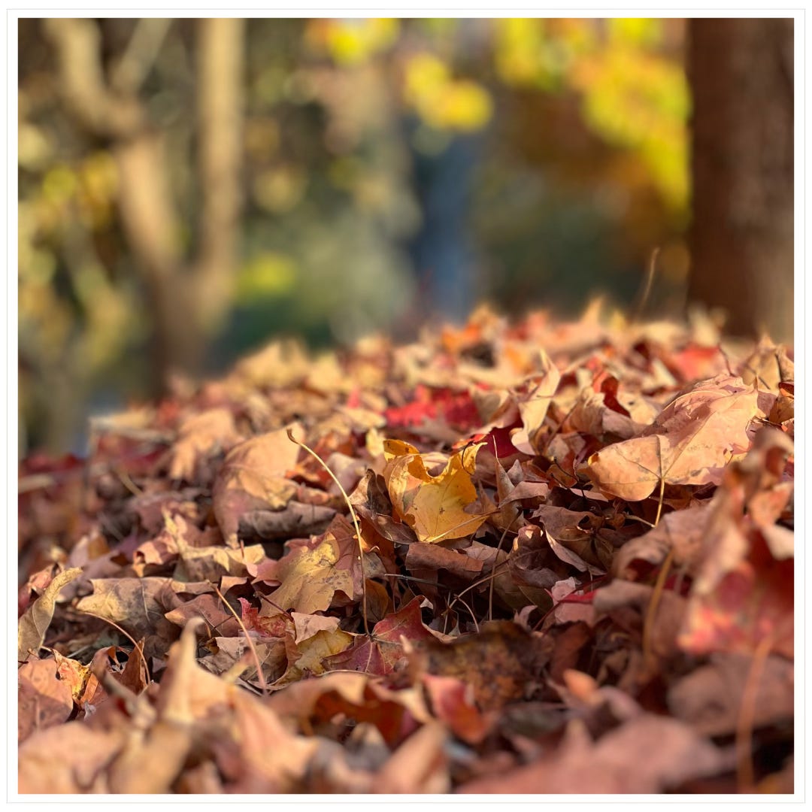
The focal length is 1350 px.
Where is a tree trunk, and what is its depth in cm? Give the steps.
Pixel: (743, 172)
Endpoints: (739, 21), (749, 333)
Apparent span = √((749 - 739)² + (333 - 21)²) = 312 px
True span ≈ 79.4 cm
Depth = focal length × true span / apparent span = 1350 × 79.4 / 312 = 343.6 cm
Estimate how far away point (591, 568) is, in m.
1.735
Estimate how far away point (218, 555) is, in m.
1.914
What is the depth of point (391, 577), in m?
1.794
